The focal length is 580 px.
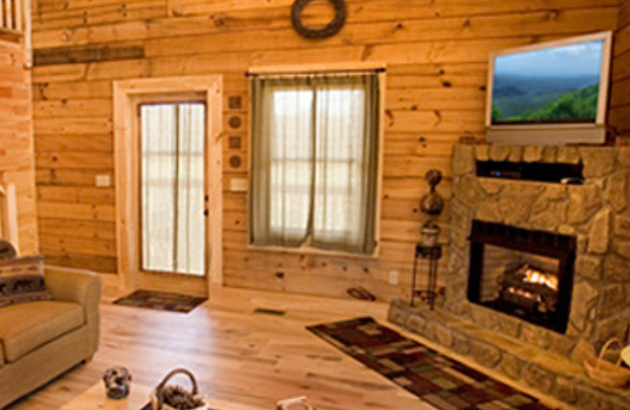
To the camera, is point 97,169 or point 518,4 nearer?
point 518,4

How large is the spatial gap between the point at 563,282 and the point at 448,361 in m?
0.91

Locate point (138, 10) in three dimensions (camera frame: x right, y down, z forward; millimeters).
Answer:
(-1668, -1831, 5301)

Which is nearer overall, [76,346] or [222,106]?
[76,346]

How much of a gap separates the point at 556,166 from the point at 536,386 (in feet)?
4.65

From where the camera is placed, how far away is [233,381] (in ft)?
12.3

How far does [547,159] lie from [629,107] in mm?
587

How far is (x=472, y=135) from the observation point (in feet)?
15.6

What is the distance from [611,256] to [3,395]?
3653 millimetres

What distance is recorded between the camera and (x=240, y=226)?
17.7ft

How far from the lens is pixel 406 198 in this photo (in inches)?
196

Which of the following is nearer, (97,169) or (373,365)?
(373,365)

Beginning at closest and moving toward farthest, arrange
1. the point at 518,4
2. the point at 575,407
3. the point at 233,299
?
the point at 575,407 → the point at 518,4 → the point at 233,299

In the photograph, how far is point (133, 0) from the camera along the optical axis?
17.4ft

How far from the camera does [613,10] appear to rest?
446 cm

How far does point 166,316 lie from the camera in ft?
16.3

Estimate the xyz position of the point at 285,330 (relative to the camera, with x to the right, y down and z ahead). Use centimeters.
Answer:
(-25, 102, 475)

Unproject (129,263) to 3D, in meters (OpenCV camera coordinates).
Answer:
(-1.87, 0.59, 5.68)

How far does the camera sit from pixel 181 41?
525cm

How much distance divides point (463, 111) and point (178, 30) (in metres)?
2.60

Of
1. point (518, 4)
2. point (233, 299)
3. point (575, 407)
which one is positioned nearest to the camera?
point (575, 407)

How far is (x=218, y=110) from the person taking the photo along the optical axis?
5.22 metres

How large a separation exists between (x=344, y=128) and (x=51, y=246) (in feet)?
11.0
